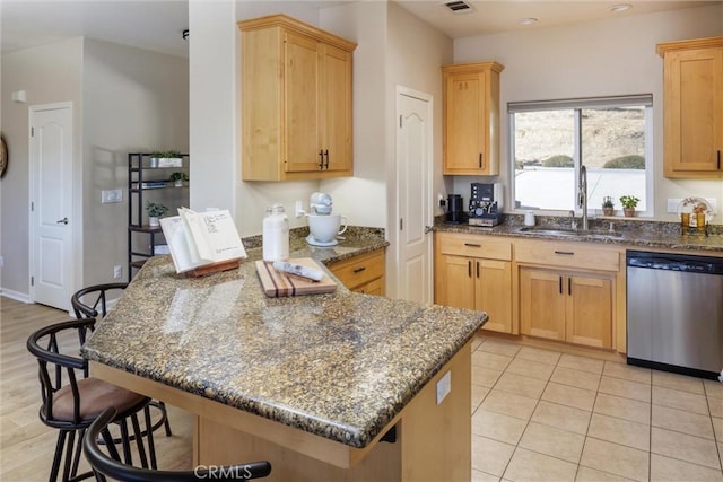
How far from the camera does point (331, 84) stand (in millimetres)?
3490

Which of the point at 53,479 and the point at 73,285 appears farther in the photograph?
the point at 73,285

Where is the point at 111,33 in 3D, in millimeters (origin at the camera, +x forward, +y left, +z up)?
(4551, 2262, 1879)

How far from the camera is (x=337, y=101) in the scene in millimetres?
3568

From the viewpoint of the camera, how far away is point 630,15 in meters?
3.93

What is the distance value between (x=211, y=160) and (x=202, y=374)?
7.53 ft

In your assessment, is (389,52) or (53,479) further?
(389,52)

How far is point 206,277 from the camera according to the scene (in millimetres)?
2240

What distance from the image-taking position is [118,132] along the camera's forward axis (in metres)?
5.00

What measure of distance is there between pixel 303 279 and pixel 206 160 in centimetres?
157

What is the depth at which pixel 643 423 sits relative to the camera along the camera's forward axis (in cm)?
277

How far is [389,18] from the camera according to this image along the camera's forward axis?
11.8 feet

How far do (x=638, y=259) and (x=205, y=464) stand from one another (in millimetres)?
3092

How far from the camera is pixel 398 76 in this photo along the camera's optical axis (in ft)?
12.3

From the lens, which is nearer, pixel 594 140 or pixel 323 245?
pixel 323 245

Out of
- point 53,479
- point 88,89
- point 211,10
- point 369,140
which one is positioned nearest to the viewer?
point 53,479

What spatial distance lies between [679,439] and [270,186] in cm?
279

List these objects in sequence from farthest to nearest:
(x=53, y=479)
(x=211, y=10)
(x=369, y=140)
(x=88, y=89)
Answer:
(x=88, y=89), (x=369, y=140), (x=211, y=10), (x=53, y=479)

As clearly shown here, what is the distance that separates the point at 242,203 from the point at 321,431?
2429 millimetres

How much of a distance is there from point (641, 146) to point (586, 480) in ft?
9.31

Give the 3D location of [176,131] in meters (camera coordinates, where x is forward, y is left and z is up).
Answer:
(5.51, 2.02, 1.20)

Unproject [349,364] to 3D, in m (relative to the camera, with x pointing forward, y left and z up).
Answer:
(1.21, 0.03, -0.30)

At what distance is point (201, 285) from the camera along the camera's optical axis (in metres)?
2.09
